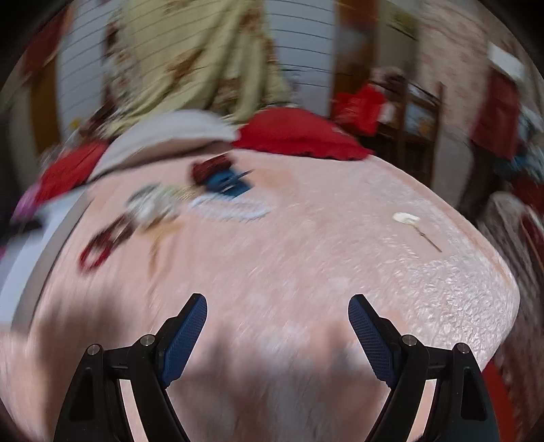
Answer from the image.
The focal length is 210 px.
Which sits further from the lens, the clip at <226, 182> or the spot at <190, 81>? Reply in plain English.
The farther one is the spot at <190, 81>.
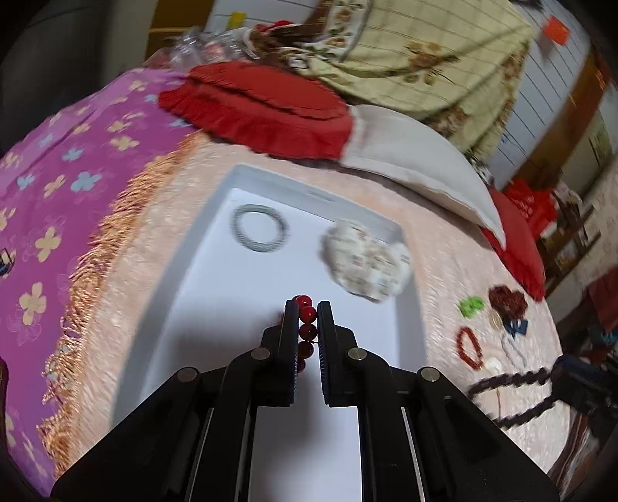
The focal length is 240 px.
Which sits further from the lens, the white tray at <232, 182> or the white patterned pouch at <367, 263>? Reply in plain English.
The farther one is the white tray.
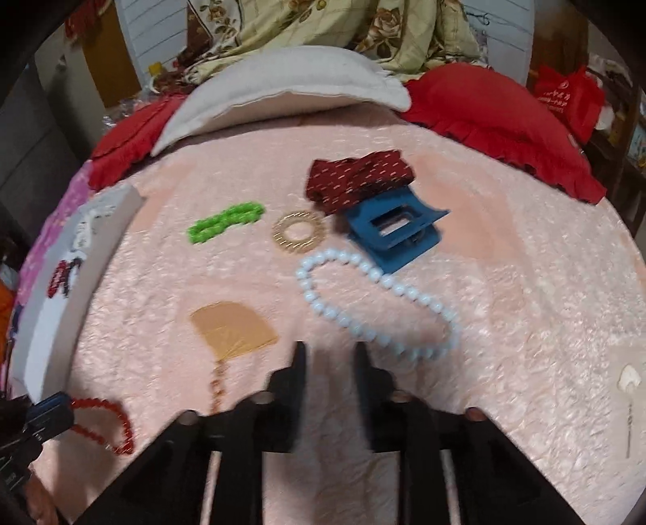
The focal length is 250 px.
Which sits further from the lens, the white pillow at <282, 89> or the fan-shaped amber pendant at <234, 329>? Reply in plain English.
The farther one is the white pillow.
